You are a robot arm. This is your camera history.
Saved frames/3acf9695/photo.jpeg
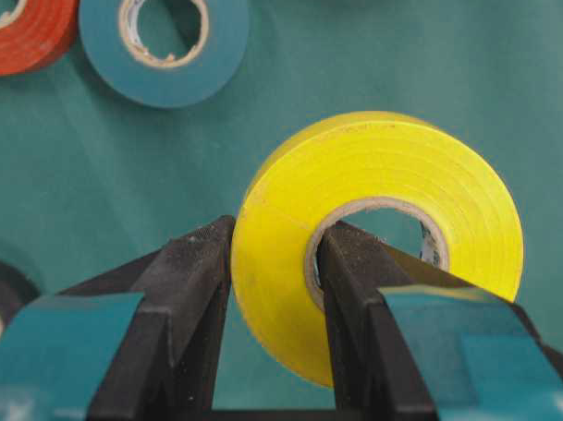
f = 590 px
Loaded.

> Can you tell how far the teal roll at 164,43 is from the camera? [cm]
26.3 cm
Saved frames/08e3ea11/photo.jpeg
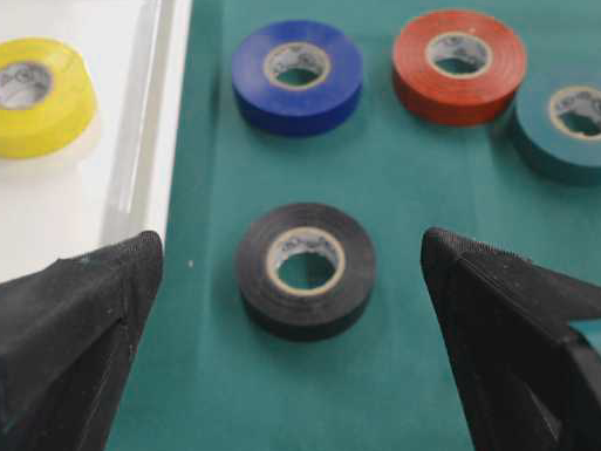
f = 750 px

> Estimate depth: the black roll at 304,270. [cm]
36.8 cm
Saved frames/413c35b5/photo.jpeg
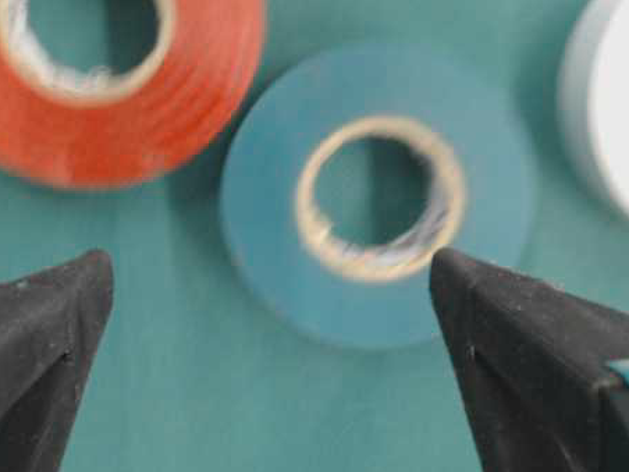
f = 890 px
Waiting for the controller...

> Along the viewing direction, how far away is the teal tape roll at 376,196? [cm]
21.8 cm
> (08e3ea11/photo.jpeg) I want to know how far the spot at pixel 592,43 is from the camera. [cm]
45.1 cm
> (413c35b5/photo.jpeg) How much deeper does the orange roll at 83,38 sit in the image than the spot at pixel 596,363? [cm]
9.7 cm
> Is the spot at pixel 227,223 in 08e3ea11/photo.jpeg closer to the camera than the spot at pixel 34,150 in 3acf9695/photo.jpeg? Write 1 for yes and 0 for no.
0
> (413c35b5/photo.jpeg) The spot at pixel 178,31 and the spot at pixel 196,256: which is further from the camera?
The spot at pixel 196,256
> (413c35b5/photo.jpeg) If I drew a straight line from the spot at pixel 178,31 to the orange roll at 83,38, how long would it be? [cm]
2.8 cm
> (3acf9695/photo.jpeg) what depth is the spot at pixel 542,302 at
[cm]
29.5 cm
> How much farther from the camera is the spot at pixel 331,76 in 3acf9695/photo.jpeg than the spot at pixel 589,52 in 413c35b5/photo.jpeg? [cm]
6.2 cm
